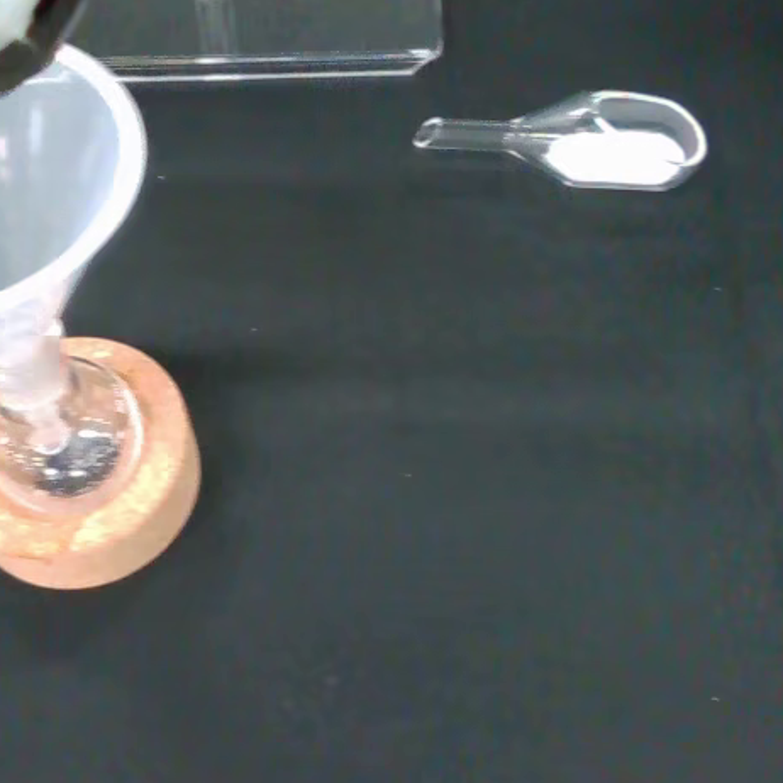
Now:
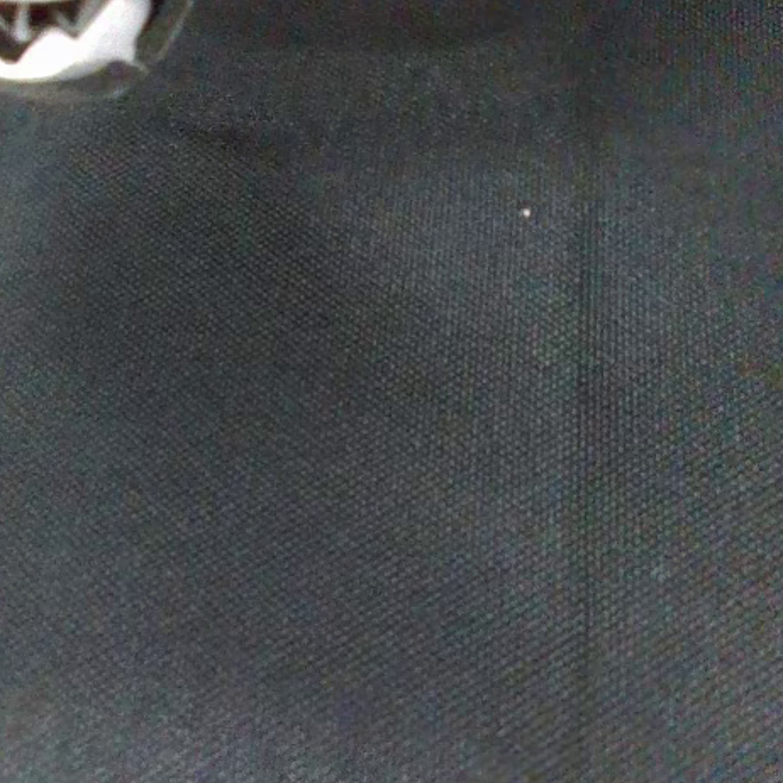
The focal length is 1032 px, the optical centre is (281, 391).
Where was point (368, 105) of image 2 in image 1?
[662, 246]
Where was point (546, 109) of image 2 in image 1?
[723, 246]
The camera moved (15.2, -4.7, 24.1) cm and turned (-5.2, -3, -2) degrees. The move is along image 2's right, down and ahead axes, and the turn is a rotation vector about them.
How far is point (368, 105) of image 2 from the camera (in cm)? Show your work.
Match in image 1: (662, 246)
Lens distortion: small
Corrected for the turn = (662, 246) rotated by (5.2, 3, 2) degrees = (738, 160)
Shift in x = 738 − 368 = 370 px
Pixels from centre = 738 − 281 = 457 px
Depth = (focal length × move right − pixels from centre × move ahead) / shift = (1032 × 15.2 − 457 × 24.1) / 370 = (15686.4 − 11013.7) / 370 = 4672.7 / 370 = 12.6 cm
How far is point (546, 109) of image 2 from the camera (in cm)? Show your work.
Match in image 1: (723, 246)
Lens distortion: small
Corrected for the turn = (723, 246) rotated by (5.2, 3, 2) degrees = (803, 161)
Shift in x = 803 − 546 = 257 px
Pixels from centre = 803 − 281 = 522 px
Depth = (focal length × move right − pixels from centre × move ahead) / shift = (1032 × 15.2 − 522 × 24.1) / 257 = (15686.4 − 12580.2) / 257 = 3106.2 / 257 = 12.1 cm
